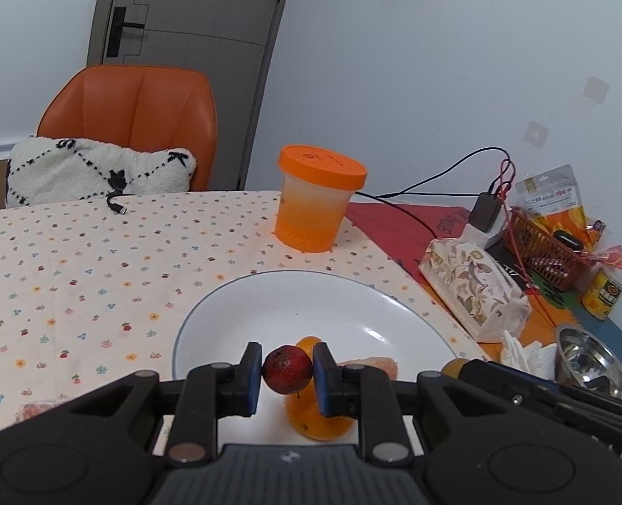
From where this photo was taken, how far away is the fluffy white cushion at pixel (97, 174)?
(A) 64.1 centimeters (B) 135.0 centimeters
A
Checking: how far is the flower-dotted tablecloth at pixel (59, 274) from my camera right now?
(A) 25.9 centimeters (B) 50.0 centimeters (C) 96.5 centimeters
A
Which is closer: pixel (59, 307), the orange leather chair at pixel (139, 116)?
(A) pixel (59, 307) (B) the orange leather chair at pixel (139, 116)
A
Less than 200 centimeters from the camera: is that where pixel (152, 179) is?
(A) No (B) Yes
B
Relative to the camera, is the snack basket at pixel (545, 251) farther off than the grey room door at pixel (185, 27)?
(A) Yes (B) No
B
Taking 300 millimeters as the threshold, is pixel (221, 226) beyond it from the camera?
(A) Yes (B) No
A
